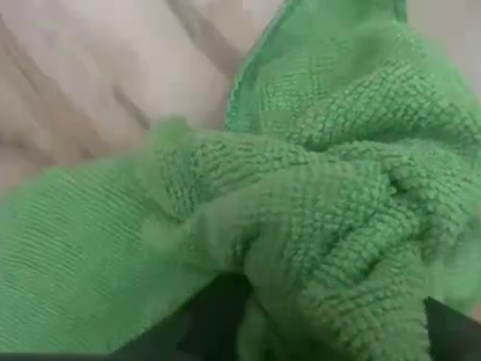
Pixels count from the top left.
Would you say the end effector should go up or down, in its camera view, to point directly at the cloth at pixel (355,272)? Up
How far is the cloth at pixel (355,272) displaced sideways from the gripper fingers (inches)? 0.4 inches right
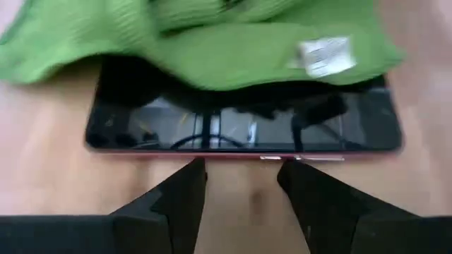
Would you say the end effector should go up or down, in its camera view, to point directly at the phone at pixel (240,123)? Up
